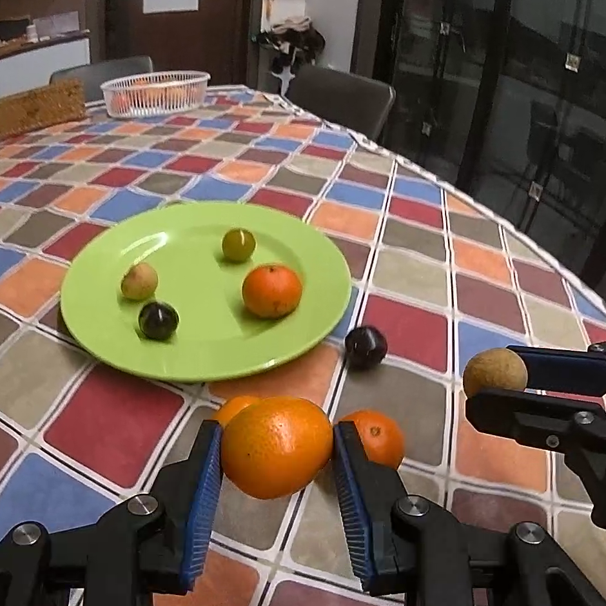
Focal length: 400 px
Query: Kindly provide the distance between the white basket at 165,92 and the big orange at 276,444. Report lengths in centimeters.
Result: ~88cm
Query: depth from camera for the dark plum at 365,345
Report lengths in centimeters.
Result: ~25cm
Query: Estimate depth: the wicker box at 54,104. Report lengths in centimeters.
Result: ~71cm
